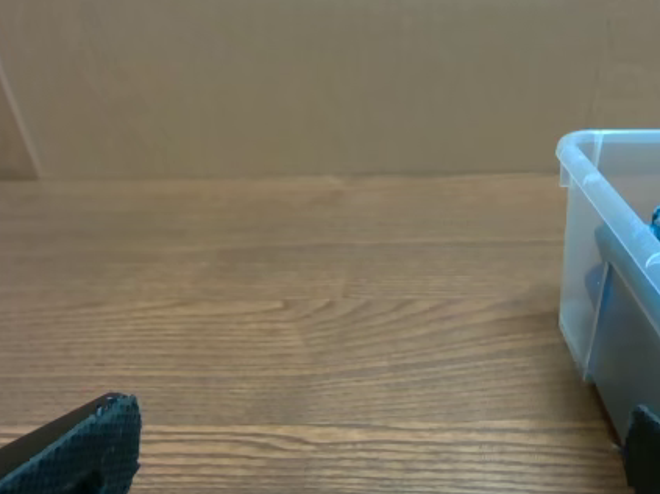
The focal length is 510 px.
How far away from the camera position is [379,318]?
381 millimetres

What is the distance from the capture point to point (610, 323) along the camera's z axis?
26.4 centimetres

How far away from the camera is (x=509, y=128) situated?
57.8 centimetres

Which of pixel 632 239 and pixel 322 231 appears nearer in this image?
pixel 632 239

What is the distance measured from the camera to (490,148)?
0.593 meters

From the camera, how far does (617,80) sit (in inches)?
21.26

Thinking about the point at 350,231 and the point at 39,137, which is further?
the point at 39,137

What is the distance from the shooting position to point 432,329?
366 millimetres

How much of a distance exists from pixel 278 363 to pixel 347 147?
13.06 inches

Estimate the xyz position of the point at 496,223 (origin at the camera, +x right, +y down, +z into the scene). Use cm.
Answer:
(16.8, -2.3, 49.5)

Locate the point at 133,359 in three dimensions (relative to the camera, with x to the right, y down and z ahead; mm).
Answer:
(-135, 78, 367)

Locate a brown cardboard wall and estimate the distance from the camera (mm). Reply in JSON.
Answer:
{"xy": [270, 56], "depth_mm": 566}

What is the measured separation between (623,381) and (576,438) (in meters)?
0.045

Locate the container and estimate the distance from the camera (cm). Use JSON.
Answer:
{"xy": [613, 229], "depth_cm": 22.7}

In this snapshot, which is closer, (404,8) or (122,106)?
(404,8)

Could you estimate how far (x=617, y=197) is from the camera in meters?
0.239

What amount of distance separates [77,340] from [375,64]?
0.397 meters

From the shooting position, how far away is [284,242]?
0.494 m

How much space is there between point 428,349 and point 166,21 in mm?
450
